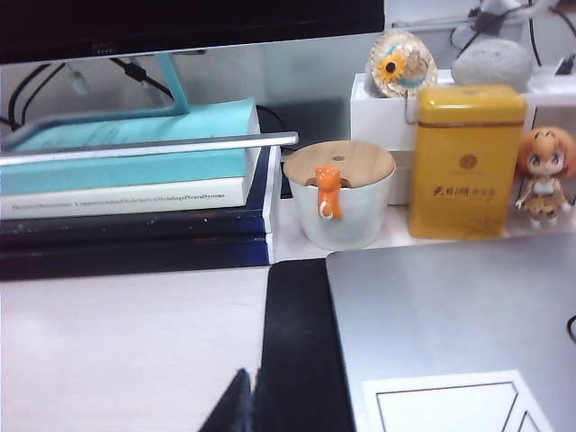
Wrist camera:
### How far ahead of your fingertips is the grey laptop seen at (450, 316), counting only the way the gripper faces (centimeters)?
Approximately 14.4 centimetres.

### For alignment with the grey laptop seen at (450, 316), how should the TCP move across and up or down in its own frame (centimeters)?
11.4 centimetres right, 12.5 centimetres down.

